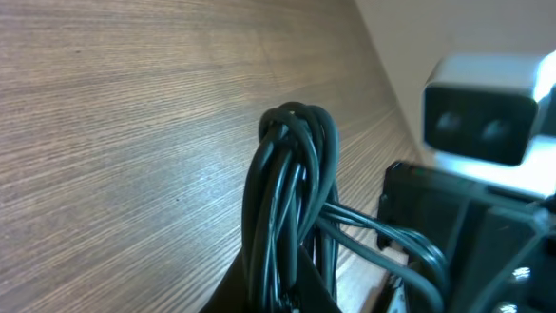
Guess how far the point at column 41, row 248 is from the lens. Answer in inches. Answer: It's 8 inches away.
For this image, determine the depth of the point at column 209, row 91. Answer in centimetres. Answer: Depth: 34 centimetres.
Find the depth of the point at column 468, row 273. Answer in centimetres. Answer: Close to 13 centimetres.
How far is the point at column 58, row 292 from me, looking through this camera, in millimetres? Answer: Somewhere near 200 millimetres.
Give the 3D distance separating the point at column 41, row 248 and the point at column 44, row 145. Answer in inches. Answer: About 3 inches.
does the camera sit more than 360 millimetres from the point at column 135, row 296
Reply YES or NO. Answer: NO
